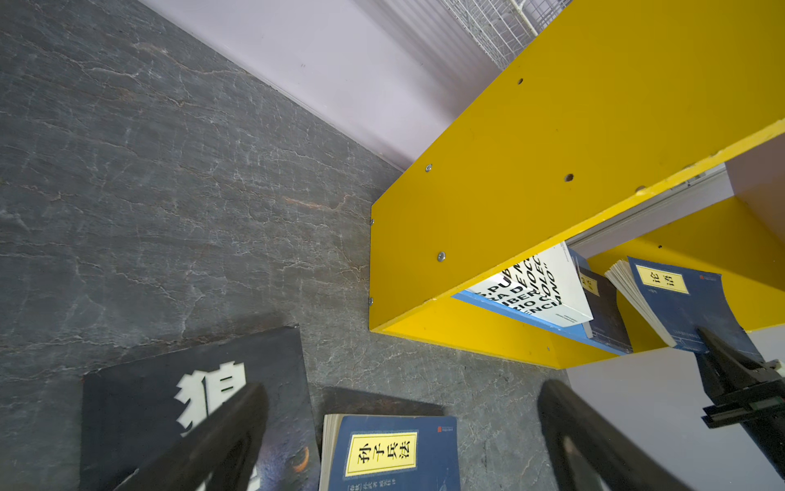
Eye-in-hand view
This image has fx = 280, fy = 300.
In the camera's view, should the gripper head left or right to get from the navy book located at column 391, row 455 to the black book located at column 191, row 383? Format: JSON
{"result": "left"}
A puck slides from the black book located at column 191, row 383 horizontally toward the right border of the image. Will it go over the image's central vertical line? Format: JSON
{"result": "yes"}
